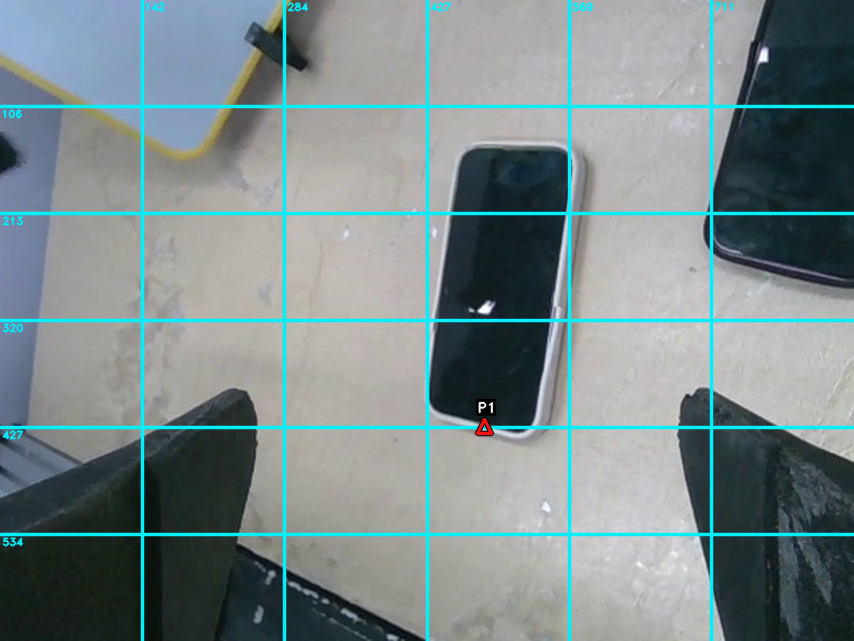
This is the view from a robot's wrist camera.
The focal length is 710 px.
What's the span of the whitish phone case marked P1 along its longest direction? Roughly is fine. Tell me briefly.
Looks like 15 centimetres.
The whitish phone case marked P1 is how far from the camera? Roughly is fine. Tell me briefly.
38 centimetres, roughly.
